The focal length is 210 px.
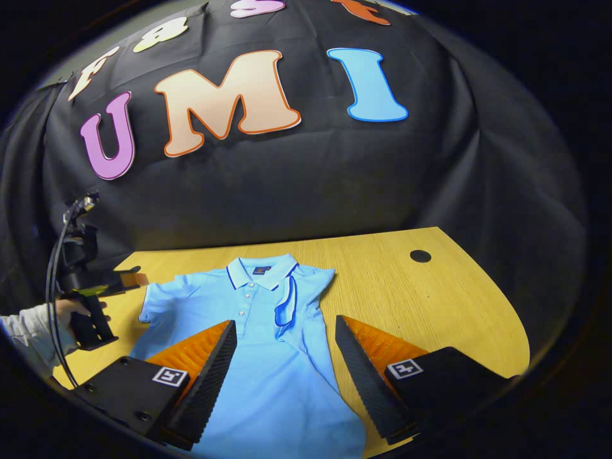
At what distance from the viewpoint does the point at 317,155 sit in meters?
0.470

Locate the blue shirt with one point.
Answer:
(263, 357)

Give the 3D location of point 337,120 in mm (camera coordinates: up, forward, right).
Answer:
(303, 429, 85)

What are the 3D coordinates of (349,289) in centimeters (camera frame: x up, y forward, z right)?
(-13.5, 39.0, 9.1)

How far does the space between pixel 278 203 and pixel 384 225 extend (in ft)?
1.055

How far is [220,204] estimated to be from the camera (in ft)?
1.683

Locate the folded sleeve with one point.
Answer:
(287, 303)

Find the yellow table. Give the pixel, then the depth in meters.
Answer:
(435,299), 0.320 meters

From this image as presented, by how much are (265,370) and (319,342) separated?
9.8 centimetres

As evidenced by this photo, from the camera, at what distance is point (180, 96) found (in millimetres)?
331

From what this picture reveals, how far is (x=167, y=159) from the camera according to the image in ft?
1.362

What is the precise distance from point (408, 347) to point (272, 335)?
0.266 metres

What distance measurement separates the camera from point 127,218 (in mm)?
457

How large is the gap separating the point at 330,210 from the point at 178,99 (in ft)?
1.761

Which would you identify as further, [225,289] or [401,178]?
[401,178]

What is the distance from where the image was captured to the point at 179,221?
0.525 m

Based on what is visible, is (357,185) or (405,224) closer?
(357,185)

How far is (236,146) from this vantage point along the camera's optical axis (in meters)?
0.436

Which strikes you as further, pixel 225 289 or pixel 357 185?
pixel 357 185

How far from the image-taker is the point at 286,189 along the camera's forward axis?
1.664ft
